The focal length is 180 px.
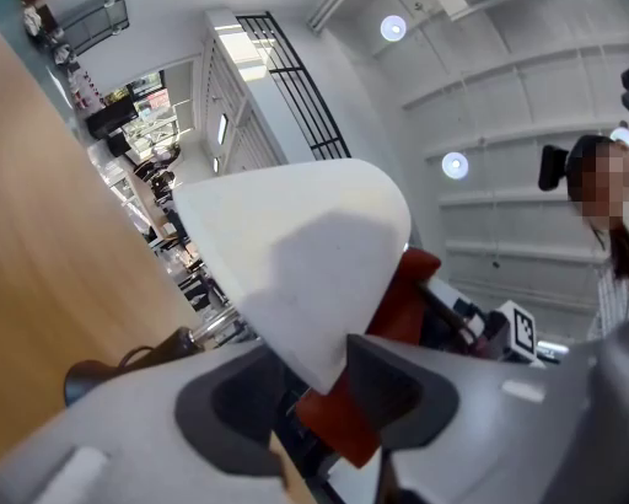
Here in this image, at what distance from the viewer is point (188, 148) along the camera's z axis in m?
4.589

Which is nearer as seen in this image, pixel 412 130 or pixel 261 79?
pixel 261 79

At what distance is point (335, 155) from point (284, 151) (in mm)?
1021

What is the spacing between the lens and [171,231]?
1.974 metres

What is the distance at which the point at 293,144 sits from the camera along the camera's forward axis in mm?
2380

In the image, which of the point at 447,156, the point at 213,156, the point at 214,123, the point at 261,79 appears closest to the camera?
the point at 261,79

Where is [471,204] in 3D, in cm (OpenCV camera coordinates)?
(386.5, -114.3, 371.5)

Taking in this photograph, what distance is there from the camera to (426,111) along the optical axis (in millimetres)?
3332

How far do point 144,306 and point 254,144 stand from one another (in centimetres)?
356.1

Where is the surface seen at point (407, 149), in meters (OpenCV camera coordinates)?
(2.193, -2.398, 3.758)

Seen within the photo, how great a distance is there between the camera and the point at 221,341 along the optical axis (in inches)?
86.46

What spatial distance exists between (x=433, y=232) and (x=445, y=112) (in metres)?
2.982

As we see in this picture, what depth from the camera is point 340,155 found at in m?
2.976

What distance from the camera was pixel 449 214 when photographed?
4317mm

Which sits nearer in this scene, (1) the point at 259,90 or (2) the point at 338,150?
(1) the point at 259,90

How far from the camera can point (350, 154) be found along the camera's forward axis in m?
3.074

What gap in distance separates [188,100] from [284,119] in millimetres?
3286

